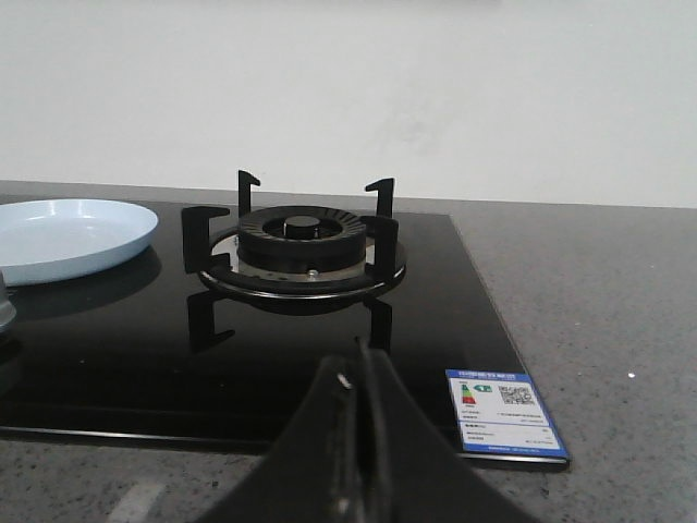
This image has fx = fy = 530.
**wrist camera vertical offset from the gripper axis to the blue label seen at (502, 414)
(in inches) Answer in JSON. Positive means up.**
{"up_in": -3.9}

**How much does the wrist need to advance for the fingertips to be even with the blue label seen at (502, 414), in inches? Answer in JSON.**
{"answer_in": 4.9}

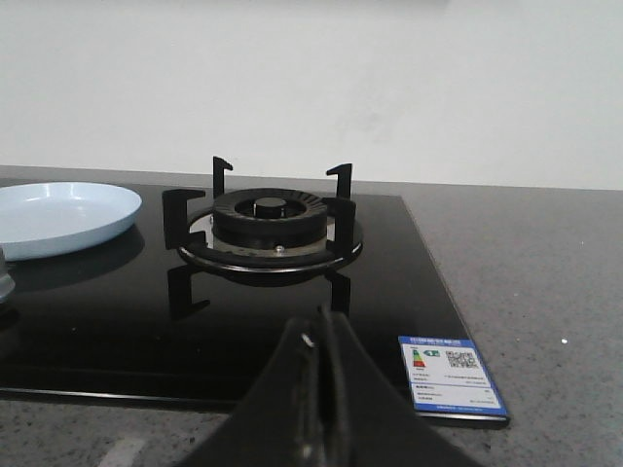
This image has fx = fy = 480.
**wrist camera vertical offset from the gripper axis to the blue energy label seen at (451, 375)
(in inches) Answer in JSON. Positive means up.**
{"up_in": -4.0}

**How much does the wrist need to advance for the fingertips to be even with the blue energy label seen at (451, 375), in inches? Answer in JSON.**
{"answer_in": 4.9}

